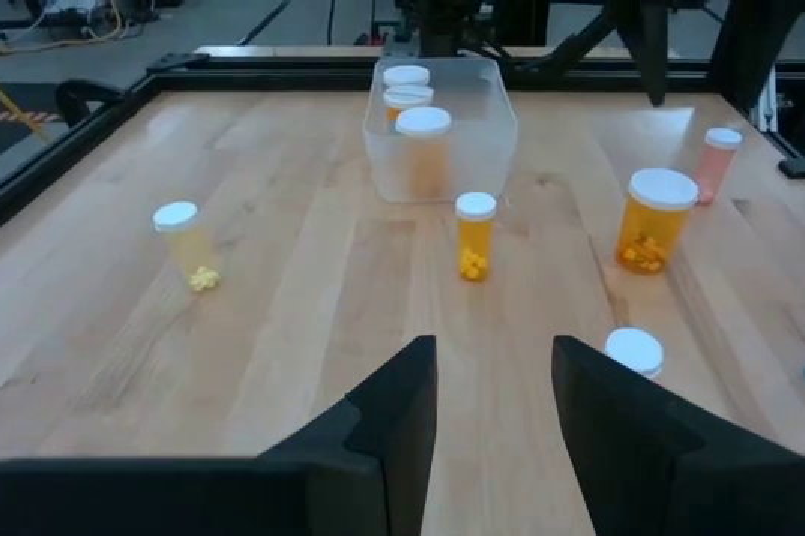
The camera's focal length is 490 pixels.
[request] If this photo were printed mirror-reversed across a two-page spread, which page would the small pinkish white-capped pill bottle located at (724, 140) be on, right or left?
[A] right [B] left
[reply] [B]
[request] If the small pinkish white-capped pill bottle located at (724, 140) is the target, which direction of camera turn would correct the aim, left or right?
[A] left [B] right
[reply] [B]
